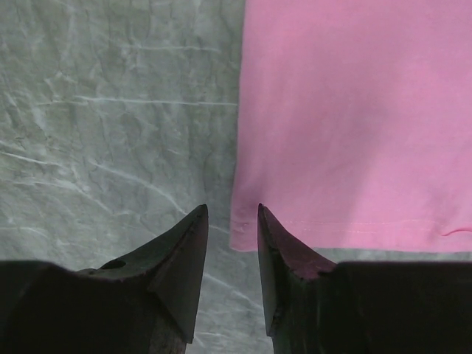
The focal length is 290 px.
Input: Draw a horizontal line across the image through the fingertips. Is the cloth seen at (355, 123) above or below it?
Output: Above.
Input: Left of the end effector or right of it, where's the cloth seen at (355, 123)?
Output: Right.
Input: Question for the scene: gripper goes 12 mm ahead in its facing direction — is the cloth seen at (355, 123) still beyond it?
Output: Yep.
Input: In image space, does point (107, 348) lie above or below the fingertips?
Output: Below.
